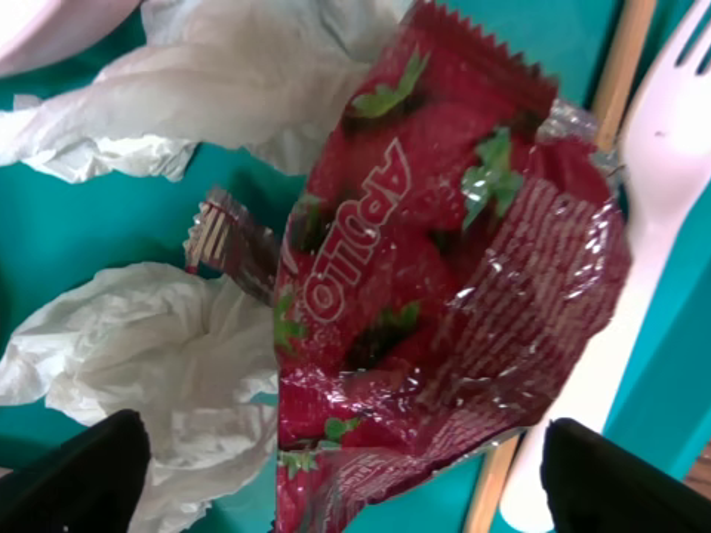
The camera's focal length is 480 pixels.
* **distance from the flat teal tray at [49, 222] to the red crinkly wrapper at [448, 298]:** 115 millimetres
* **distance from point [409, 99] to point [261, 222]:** 64 millimetres
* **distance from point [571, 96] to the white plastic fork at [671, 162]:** 28 millimetres
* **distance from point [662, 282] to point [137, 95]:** 137 millimetres
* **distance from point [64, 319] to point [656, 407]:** 165 millimetres
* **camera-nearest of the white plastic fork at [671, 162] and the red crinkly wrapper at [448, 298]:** the red crinkly wrapper
